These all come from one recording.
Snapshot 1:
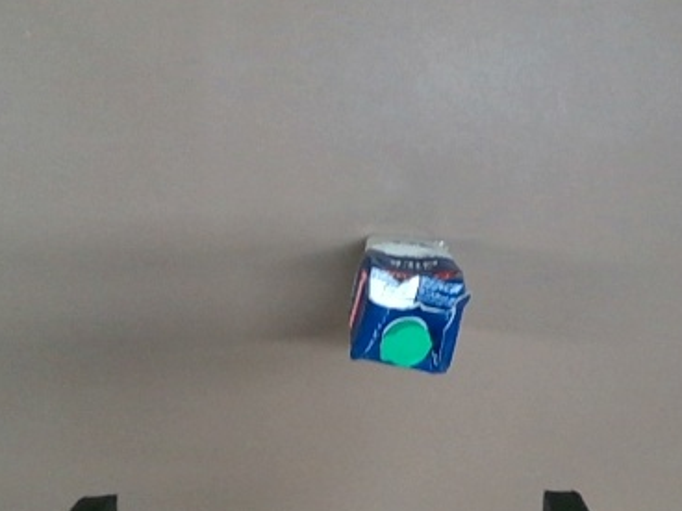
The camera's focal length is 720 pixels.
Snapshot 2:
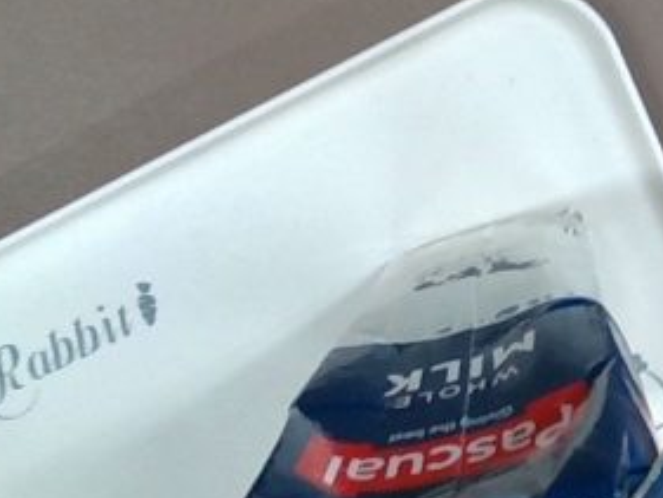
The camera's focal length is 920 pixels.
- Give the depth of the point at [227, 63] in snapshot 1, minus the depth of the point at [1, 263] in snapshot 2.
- 282 millimetres
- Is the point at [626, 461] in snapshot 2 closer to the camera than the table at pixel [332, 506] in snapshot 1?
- yes
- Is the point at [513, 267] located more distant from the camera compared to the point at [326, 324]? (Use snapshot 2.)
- no
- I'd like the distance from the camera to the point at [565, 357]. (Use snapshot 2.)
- 187 millimetres
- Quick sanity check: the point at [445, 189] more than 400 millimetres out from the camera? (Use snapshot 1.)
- yes
